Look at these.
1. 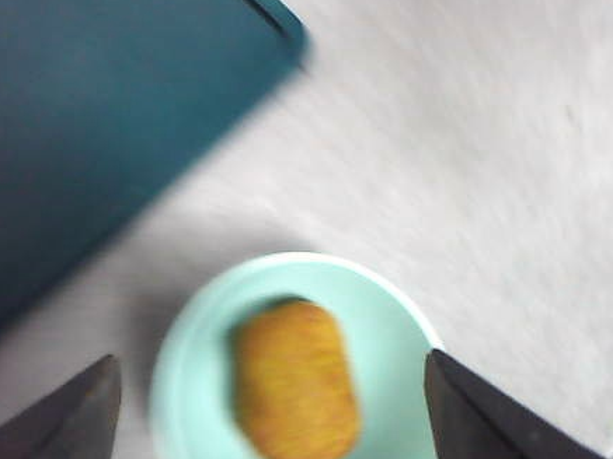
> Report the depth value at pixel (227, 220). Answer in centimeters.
32.7 centimeters
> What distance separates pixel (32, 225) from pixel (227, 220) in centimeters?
9.4 centimeters
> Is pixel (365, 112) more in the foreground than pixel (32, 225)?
no
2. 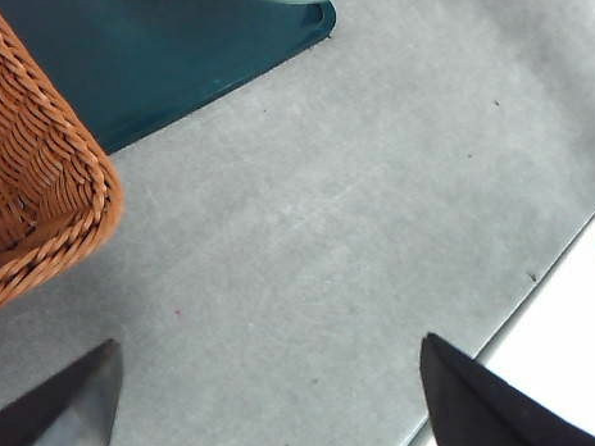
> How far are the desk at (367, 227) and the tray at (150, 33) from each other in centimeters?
20.2 centimeters
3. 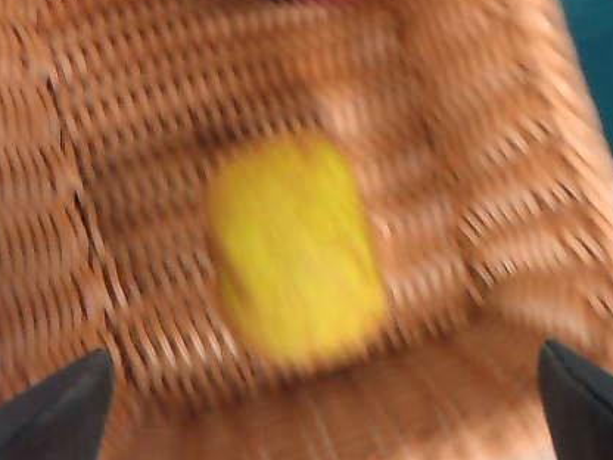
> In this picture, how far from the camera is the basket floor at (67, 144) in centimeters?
23.8 centimeters
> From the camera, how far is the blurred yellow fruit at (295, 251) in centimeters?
19.1 centimeters
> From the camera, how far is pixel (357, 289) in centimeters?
19.6 centimeters
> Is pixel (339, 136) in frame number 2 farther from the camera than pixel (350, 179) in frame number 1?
yes
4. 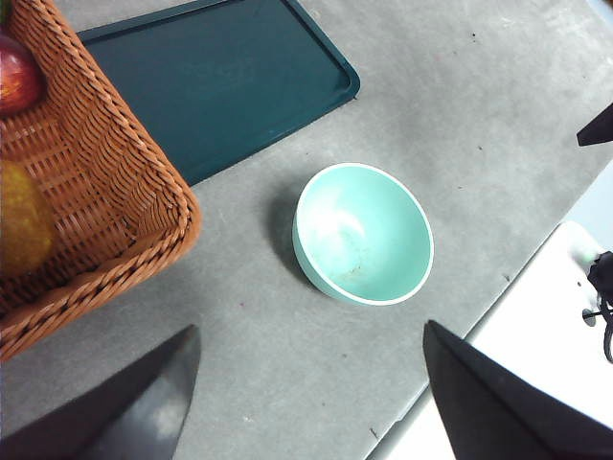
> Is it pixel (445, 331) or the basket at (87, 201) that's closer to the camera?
pixel (445, 331)
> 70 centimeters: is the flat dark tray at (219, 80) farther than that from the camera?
no
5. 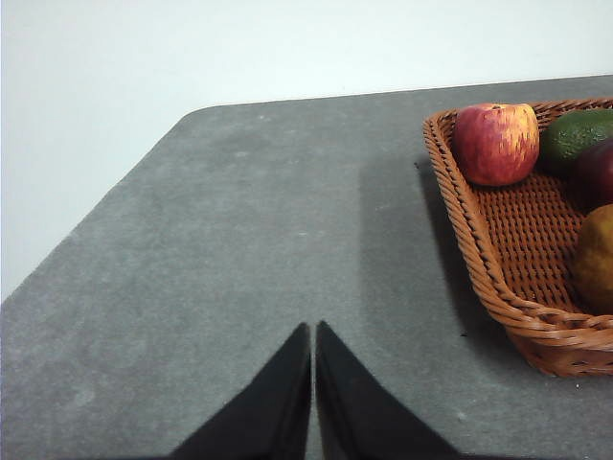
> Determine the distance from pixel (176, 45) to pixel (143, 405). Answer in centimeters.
60.3 centimeters
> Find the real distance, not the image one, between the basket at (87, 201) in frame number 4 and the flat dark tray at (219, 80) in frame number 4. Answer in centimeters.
16.9 centimeters
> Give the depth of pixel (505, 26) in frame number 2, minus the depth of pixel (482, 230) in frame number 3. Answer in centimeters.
34.1 centimeters
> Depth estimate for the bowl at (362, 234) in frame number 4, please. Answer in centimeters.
40.4 centimeters
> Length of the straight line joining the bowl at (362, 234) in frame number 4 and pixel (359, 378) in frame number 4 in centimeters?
12.8 centimeters
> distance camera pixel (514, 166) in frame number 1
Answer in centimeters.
38.0 centimeters
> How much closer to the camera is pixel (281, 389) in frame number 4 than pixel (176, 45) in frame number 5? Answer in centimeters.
36.5 centimeters
